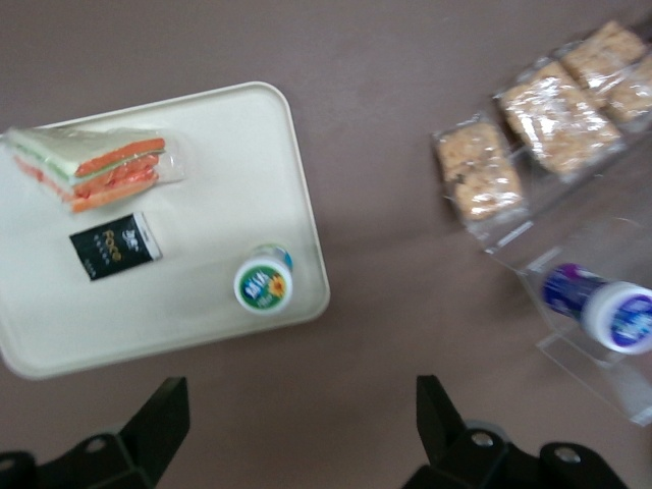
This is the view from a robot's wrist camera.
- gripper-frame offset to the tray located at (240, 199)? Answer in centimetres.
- 9.0 cm left / 6.8 cm up / 28.6 cm forward.
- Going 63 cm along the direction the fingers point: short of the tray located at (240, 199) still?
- Nope.
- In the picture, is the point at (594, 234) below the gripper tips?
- Nope.
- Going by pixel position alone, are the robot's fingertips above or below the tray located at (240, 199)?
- Below.
